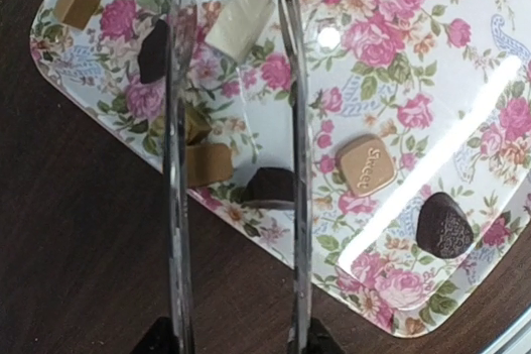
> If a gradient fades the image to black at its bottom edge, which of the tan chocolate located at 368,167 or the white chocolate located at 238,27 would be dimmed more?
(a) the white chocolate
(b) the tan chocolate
b
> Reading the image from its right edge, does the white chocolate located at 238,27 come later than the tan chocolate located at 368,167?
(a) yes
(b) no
a
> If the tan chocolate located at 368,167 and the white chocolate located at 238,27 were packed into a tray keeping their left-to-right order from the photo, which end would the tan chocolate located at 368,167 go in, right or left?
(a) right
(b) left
a
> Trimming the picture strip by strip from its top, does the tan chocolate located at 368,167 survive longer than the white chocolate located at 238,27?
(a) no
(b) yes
b
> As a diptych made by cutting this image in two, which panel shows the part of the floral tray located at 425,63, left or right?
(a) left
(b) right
b
